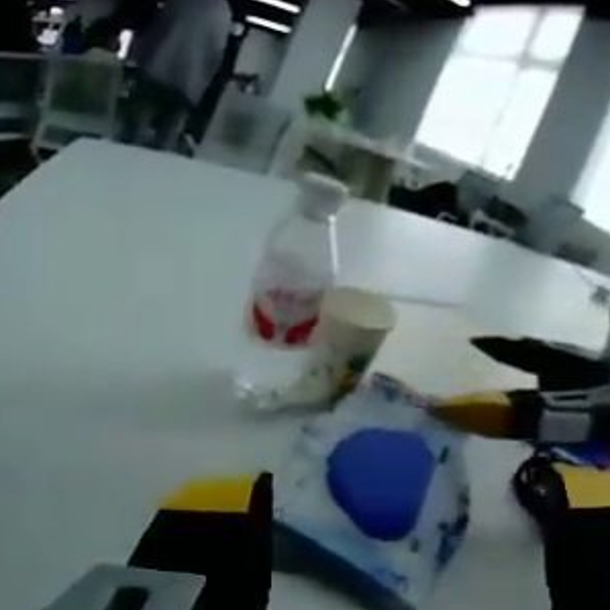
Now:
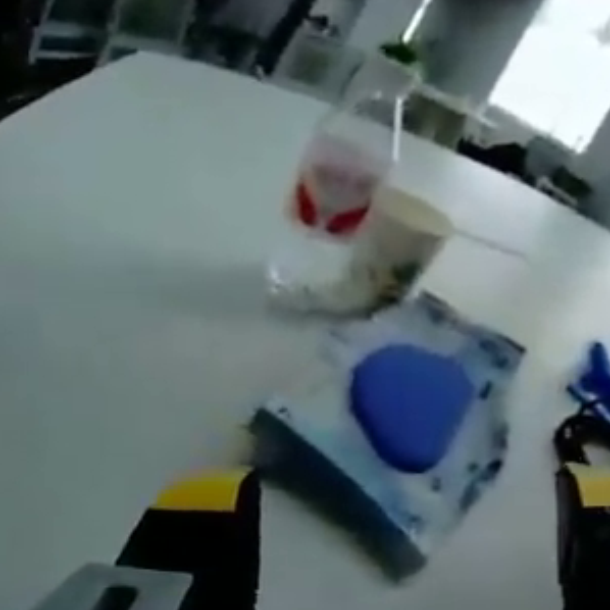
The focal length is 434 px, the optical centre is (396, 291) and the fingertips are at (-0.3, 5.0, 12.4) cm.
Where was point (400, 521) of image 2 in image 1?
[388, 582]
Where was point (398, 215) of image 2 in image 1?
[345, 316]
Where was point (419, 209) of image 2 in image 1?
[362, 303]
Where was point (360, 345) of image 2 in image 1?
[329, 436]
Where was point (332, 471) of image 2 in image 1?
[323, 552]
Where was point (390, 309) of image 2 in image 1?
[349, 396]
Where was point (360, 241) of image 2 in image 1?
[314, 345]
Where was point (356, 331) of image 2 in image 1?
[323, 424]
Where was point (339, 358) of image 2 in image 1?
[314, 451]
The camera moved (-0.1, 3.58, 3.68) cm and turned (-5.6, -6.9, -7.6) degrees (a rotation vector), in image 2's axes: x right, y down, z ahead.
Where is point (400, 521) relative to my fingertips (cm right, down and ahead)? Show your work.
In image 1: (388, 582)
Lens distortion: too large to triangulate
Depth: about 17.6 cm
Right of the camera: about 0.2 cm
Down from the camera: about 10.4 cm
From the fingertips = (right, down, depth) - fingertips = (0.2, 10.4, 17.6) - (-0.3, 5.0, 12.4) = (0.5, 5.4, 5.2) cm
Between the fingers? no
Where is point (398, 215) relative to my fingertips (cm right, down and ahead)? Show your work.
In image 1: (345, 316)
Lens distortion: small
Without the rotation = (345, 316) rotated by (5.6, 6.9, 7.6) degrees = (397, 270)
Shift in y = 270 - 215 = 55 px
Pixels from centre = 270 - 291 = -21 px
Depth = (focal length * move down - pixels from centre * move ahead) / shift = (434 * 3.58 - (-21) * 3.68) / 55 = (1553.72 - (-77.28)) / 55 = 1631 / 55 = 29.7 cm
Right of the camera = (x - centre x) * depth / focal length = (398 - 396) * 29.7 / 434 = 0.1 cm
Down from the camera = (y - centre y) * depth / focal length = (215 - 291) * 29.7 / 434 = -5.2 cm
From the fingertips = (right, down, depth) - fingertips = (0.1, -5.2, 29.7) - (-0.3, 5.0, 12.4) = (0.4, -10.2, 17.3) cm
Between the fingers? no
